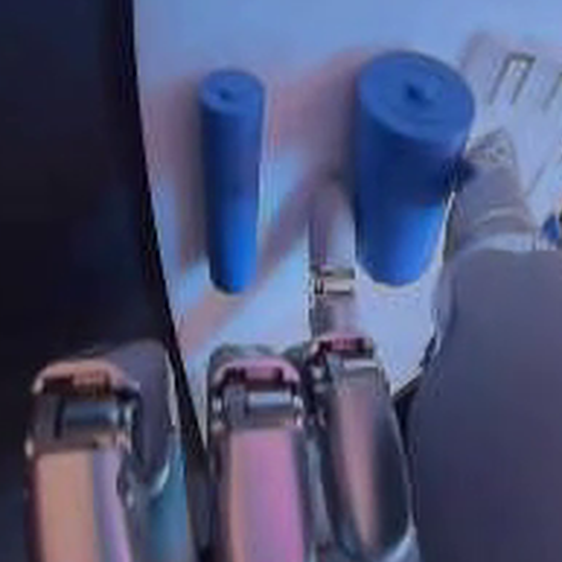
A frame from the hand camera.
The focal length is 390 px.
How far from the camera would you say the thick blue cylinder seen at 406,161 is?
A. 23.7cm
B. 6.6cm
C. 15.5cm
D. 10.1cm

D

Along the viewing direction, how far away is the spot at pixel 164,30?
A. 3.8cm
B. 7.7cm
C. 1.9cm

B

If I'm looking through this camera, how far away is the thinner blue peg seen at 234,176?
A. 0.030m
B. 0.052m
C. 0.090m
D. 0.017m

C

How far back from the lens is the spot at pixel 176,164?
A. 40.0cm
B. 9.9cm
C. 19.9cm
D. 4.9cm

B

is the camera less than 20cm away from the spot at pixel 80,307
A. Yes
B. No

A

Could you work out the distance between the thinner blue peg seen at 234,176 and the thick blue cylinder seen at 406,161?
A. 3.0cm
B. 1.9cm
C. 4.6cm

C

